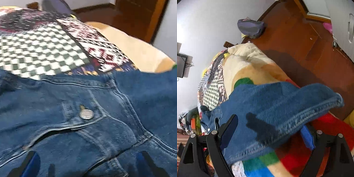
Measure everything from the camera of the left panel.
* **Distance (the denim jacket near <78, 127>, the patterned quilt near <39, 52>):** 203 millimetres
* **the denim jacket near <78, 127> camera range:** 192 millimetres
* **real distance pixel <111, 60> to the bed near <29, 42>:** 198 millimetres
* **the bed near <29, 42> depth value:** 336 millimetres
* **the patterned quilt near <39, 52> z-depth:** 313 millimetres
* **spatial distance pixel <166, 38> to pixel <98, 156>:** 1249 millimetres
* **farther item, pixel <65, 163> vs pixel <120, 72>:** pixel <120, 72>
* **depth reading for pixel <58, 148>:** 173 millimetres
